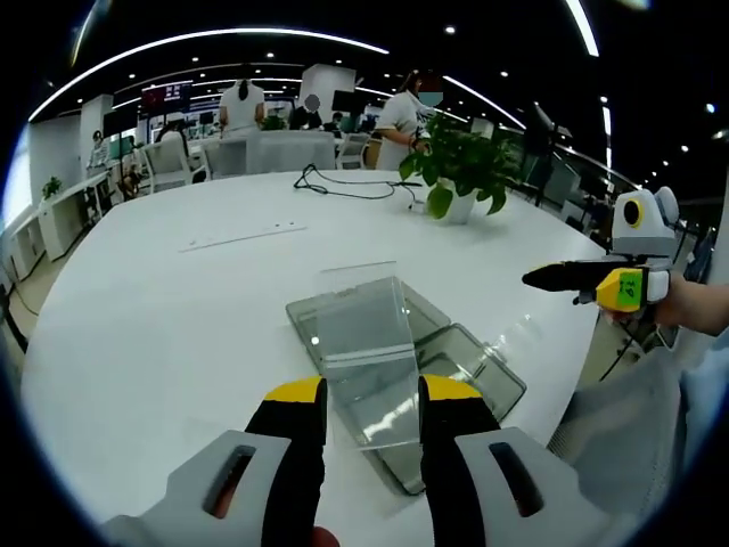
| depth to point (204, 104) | 143.0 inches |
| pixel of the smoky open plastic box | (501, 386) |
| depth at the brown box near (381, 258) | not visible |
